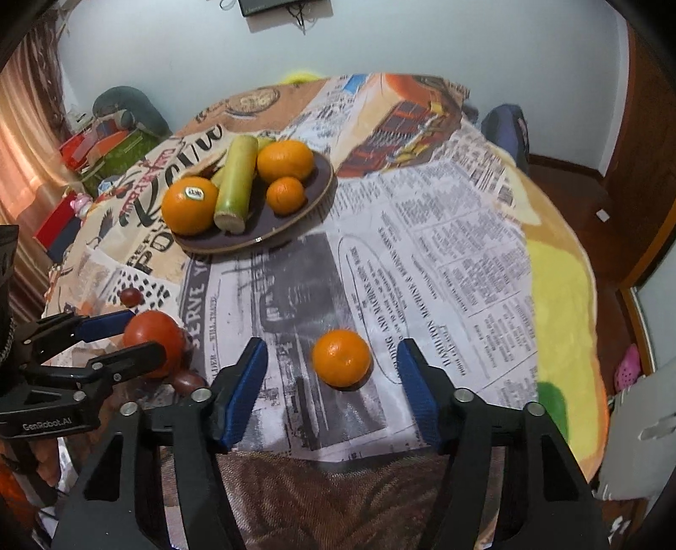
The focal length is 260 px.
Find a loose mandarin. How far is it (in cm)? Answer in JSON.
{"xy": [342, 358], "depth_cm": 13.6}
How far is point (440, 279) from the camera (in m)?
0.180
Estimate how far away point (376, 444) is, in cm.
12.9
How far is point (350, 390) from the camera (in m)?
0.150
